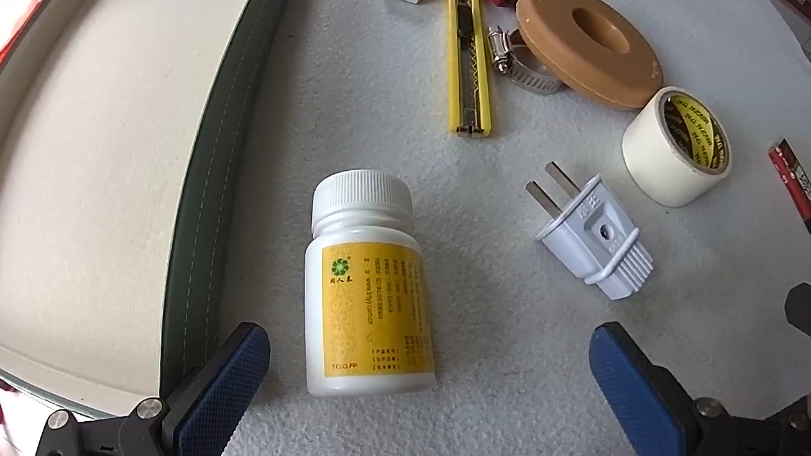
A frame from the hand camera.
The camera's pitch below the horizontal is 70°.
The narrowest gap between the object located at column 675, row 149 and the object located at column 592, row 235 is 2.8 cm.
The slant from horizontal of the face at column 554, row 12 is 9°.
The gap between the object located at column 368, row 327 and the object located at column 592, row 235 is 4.1 cm.
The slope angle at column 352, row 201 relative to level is 6°.
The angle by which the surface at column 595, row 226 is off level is 13°.
